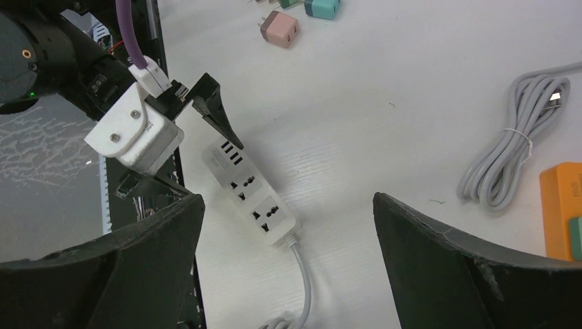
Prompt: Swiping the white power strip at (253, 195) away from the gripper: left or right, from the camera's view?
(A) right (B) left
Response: B

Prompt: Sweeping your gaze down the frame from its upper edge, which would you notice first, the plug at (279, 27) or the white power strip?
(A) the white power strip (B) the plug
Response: B

